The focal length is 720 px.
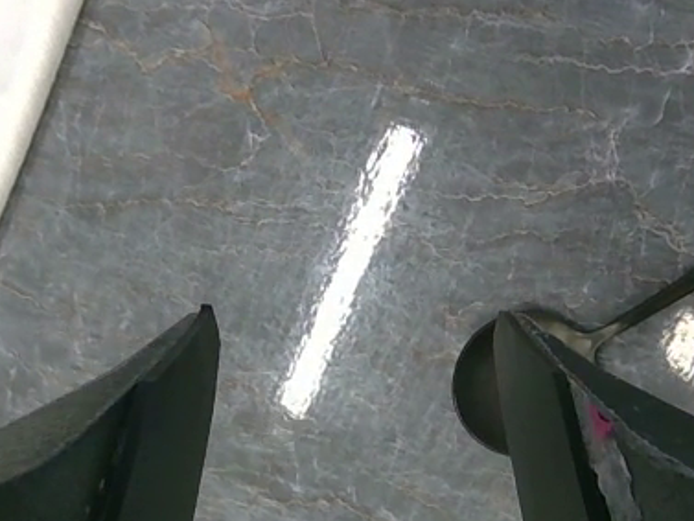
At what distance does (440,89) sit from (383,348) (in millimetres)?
105

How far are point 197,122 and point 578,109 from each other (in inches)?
6.26

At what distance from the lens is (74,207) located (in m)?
0.341

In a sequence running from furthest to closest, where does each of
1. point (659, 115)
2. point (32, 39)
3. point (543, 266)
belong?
point (32, 39)
point (543, 266)
point (659, 115)

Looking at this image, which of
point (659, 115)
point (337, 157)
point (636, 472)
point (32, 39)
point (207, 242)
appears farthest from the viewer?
point (32, 39)

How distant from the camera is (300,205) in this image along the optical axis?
299mm

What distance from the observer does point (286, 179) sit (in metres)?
0.300

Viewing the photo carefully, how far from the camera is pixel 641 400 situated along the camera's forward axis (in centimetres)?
9.7

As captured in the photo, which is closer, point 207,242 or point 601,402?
point 601,402

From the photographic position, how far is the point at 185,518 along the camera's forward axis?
12.6 cm

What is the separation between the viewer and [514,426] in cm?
13.4

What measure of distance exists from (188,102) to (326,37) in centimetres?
6.9

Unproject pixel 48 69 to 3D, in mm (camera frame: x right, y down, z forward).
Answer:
(-141, -91, 339)

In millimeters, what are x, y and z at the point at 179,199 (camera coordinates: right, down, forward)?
(-74, -27, 320)

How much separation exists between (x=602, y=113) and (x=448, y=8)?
0.070m

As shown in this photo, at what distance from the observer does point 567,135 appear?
10.11 inches

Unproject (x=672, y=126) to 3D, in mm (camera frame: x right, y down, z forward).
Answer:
(113, -47, 244)

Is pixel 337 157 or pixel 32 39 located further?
pixel 32 39

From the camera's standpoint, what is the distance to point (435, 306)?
0.926 ft

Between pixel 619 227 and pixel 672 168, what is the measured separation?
1.07 inches

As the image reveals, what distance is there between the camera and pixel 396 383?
29.1 centimetres

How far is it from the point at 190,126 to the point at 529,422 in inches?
9.14

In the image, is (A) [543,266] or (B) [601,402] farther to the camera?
(A) [543,266]
